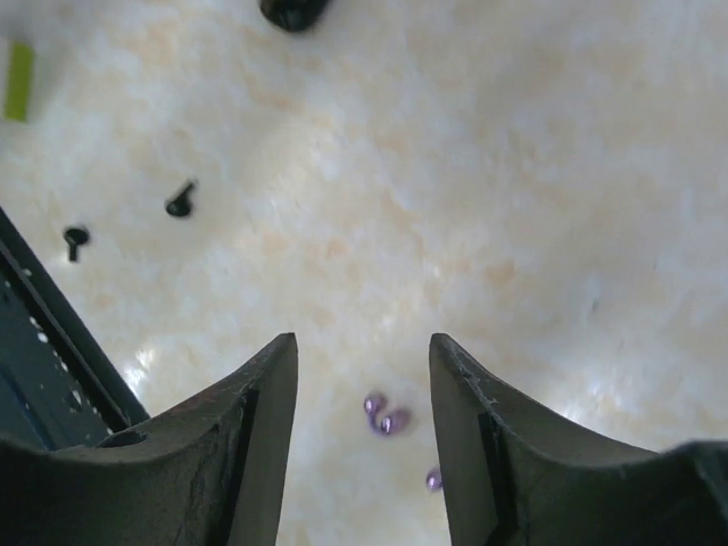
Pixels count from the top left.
**how far behind the point at x=724, y=393, depth-wise, is the point at x=44, y=97? In cm, please.**
~17.3 centimetres

**how far behind the point at x=440, y=405, depth-wise, is the point at x=59, y=393? In cm, please.**
~29.9 centimetres

**how far behind the point at x=685, y=427, depth-wise, is the point at x=189, y=234? In cm, please.**
~11.4 centimetres

**Compute the depth of the point at x=348, y=134 in camera coordinates. In cm, please.**
~33.8 centimetres

**Taking depth into account, what's the distance between the point at x=724, y=393 and the point at x=440, y=405? In cm, please.**
~22.6 centimetres

